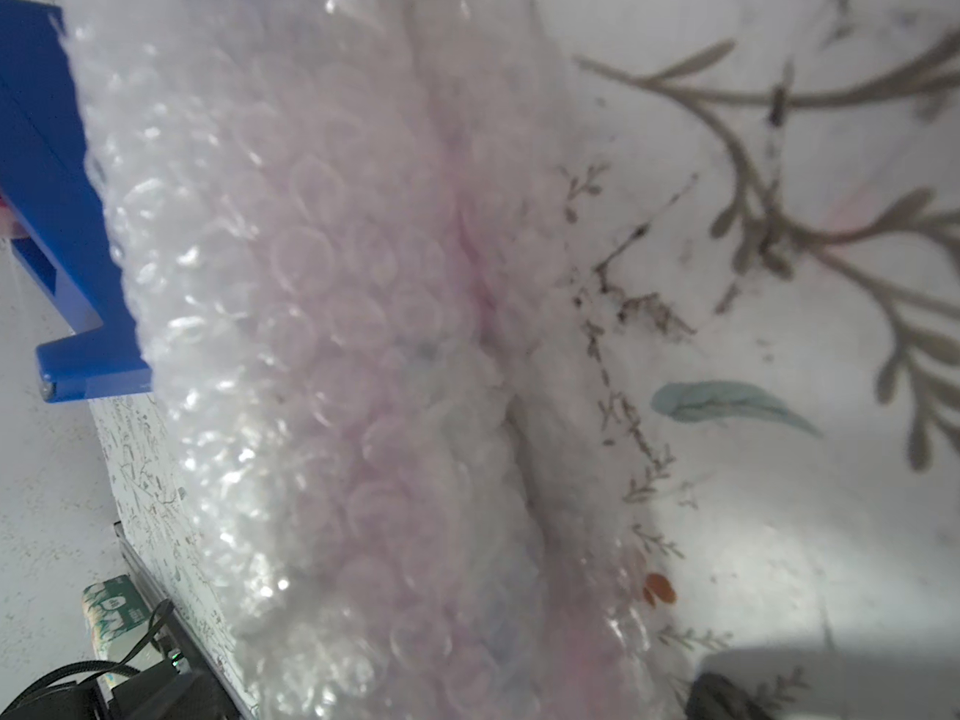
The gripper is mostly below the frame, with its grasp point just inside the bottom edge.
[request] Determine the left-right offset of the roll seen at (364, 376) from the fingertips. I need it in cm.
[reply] Left by 1.6 centimeters.
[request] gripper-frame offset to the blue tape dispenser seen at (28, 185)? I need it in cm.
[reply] Left by 16.7 centimeters; up by 8.0 centimeters; forward by 14.6 centimeters.
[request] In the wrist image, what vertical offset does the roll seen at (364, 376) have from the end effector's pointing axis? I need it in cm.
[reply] Up by 5.7 centimeters.
